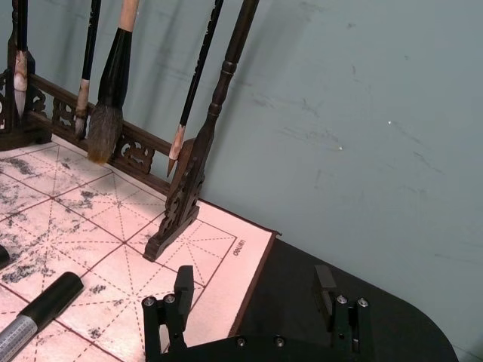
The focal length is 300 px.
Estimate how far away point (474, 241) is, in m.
0.359
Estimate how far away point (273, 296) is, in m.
0.314
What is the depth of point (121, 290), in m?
0.263
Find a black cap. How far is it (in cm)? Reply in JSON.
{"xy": [57, 297], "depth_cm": 22.4}
